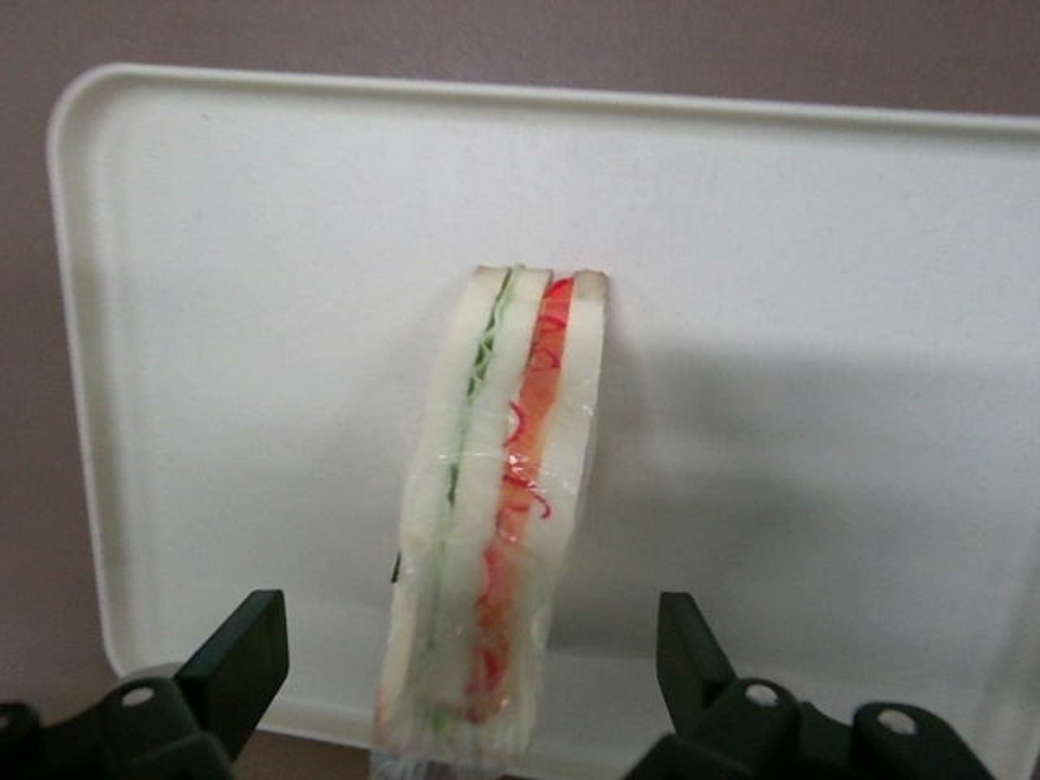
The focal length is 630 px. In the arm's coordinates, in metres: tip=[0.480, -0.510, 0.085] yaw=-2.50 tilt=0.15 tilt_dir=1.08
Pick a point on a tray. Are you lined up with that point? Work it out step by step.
Tray: at (813, 244)
Going straight down, the gripper lands at: (477, 600)
Gap right in the picture ≈ 0.098 m
Gap up in the picture ≈ 0.089 m
Picture right, in the arm's axes = (cos(yaw), sin(yaw)) = (cos(-2.50), sin(-2.50)) = (-0.801, -0.598)
Picture up, in the arm's axes = (-sin(yaw), cos(yaw)) = (0.598, -0.801)
Move = gap right × picture right + gap up × picture up = 0.098 × (-0.801, -0.598) + 0.089 × (0.598, -0.801) = (-0.025, -0.130) m
Goal = tip + move = (0.480, -0.510) + (-0.025, -0.130) = (0.455, -0.640) m
Distance to move = √((-0.025)² + (-0.130)²) = 0.132 m
Lined up (within 0.02 m)? 0.132 ≥ 0.02, so no
